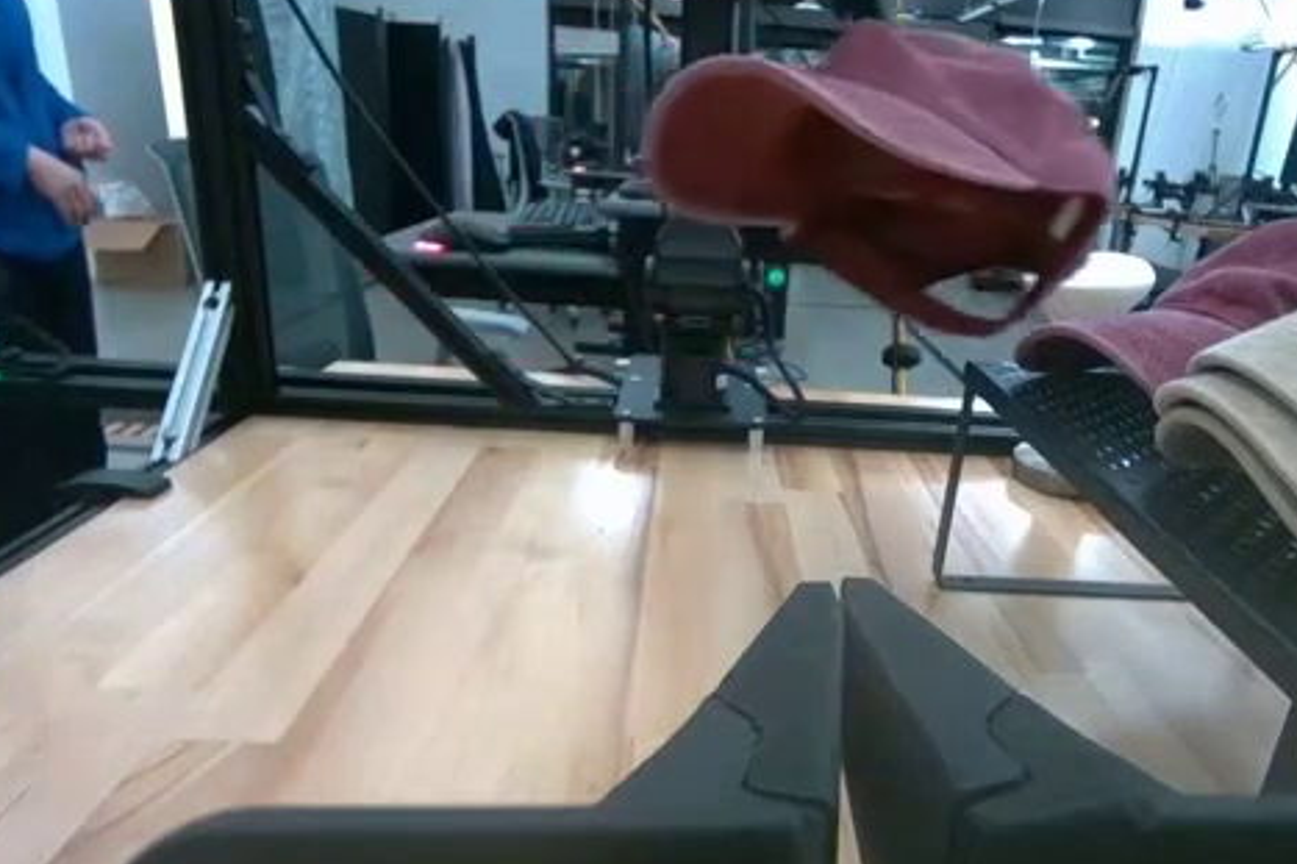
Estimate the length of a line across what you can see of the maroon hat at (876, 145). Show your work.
Actual size ~ 18.2 cm
Edges: (699, 64), (1087, 243)
Size in the image = sqrt((1087 - 699)**2 + (243 - 64)**2) = 427 px
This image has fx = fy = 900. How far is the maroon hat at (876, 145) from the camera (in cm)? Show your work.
Depth = focal length * actual size / size in the image = 900 * 18.2 / 427 = 38.4 cm
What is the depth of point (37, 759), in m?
0.344
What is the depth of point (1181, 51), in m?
3.978
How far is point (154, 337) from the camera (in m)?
3.258
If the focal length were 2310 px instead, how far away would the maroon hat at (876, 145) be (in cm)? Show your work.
Depth = focal length * actual size / size in the image = 2310 * 18.2 / 427 = 98.5 cm
